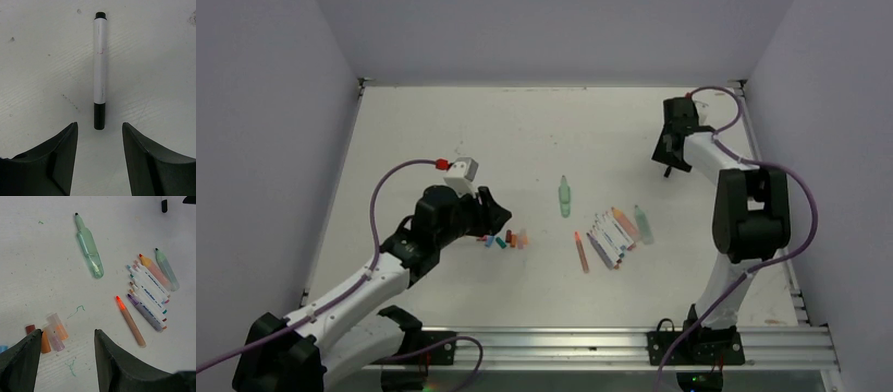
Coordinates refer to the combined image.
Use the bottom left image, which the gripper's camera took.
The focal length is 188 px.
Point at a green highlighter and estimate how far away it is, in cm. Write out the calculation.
Location: (90, 252)
Edges: (75, 213), (100, 278)
Apparent size = √((100 - 75)² + (278 - 213)²) = 70 px
Actual size ≈ 11.9 cm
Depth = focal length × actual size / apparent size = 188 × 11.9 / 70 = 32.0 cm
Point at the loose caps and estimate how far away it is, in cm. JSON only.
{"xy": [56, 328], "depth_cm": 25.8}
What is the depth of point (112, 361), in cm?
8.6
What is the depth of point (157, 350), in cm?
36.4
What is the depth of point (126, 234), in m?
0.38
